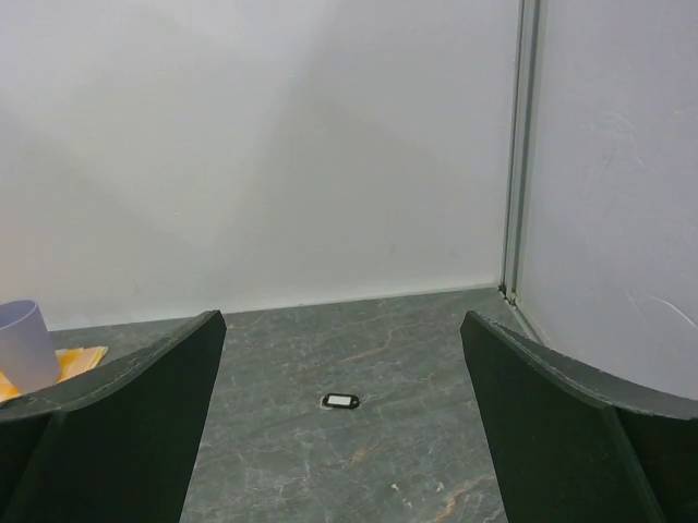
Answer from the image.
The distance from the camera to the key located at x=340, y=400 is 566 mm.
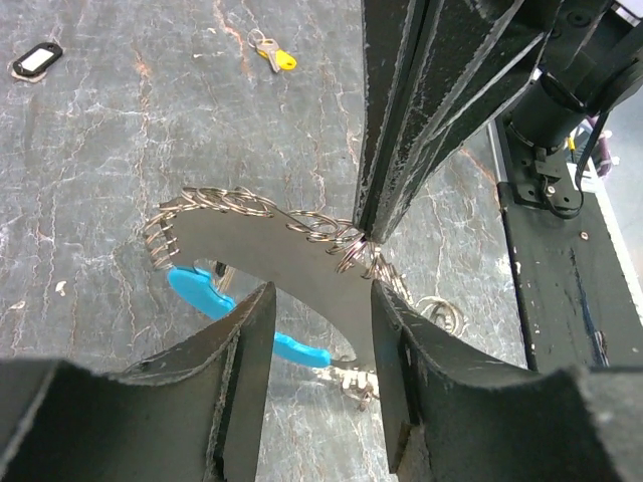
The distance from the camera to the yellow key located at x=273, y=58 is 423 mm.
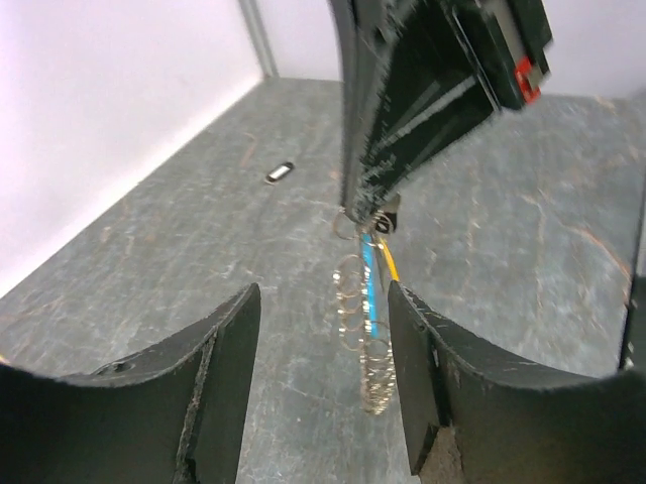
The distance from the camera to point x=109, y=260 is 552 mm.
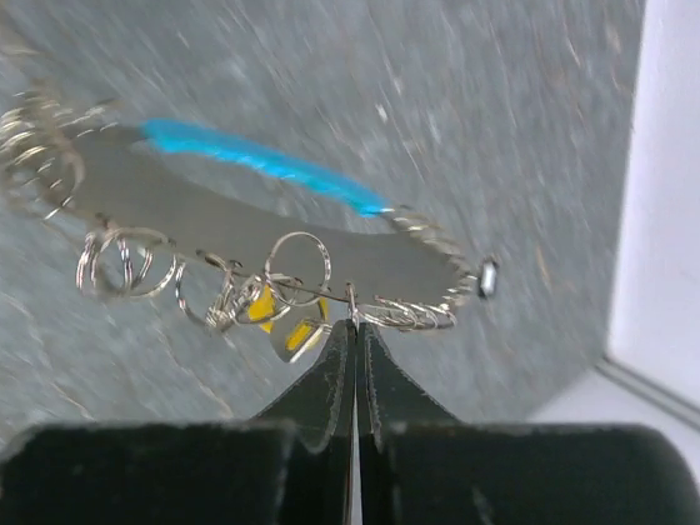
The distance from the camera to point x=445, y=43 is 391 mm.
